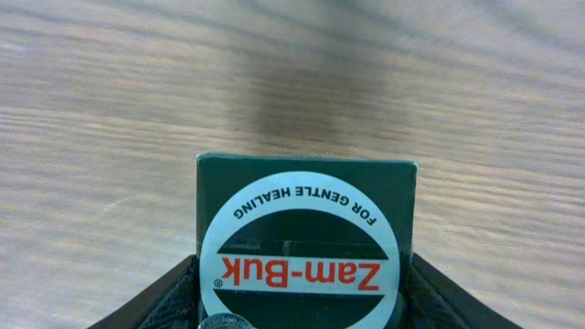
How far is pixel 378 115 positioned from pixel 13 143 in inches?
9.48

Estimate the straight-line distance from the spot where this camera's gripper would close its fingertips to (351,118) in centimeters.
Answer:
12.4

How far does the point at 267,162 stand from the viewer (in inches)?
3.21

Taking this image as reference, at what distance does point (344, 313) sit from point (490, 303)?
165mm

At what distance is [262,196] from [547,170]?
209mm

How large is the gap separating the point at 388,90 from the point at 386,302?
0.487ft

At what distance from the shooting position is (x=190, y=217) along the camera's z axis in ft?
0.63

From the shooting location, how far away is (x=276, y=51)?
19.6 centimetres

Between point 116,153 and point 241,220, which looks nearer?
point 241,220

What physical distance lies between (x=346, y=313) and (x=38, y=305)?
21.4 centimetres

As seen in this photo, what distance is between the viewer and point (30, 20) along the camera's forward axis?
197 millimetres

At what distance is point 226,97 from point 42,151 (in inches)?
4.96

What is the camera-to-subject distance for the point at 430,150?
0.636 feet

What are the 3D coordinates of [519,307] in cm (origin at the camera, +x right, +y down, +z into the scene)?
(14.5, 9.2, 19.0)

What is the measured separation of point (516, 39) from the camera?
19.7cm

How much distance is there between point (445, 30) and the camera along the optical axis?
197 mm

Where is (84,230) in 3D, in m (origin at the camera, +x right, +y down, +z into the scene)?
(-0.137, 0.043, 0.191)

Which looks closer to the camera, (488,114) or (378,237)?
(378,237)

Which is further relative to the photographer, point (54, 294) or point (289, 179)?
point (54, 294)

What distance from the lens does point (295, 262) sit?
8.0 cm

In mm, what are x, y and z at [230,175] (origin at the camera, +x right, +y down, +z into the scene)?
(-18, 3, 82)

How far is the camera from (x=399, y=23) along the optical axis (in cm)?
19.7

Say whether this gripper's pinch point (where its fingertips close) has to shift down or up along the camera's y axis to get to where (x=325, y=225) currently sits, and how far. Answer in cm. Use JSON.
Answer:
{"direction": "up", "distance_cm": 1.8}

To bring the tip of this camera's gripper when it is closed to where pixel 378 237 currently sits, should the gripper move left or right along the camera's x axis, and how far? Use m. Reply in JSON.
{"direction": "right", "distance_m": 0.024}

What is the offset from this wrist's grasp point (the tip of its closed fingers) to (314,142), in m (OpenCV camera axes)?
(0.014, -0.049, 0.098)
